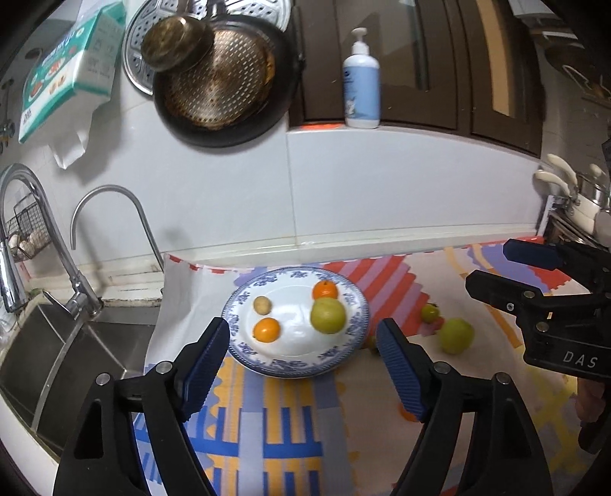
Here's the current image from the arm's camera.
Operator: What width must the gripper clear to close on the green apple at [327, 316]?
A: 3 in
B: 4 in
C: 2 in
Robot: C
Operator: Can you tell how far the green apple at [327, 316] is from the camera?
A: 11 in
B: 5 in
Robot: A
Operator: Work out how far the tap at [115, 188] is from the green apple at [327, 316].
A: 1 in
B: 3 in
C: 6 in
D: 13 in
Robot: D
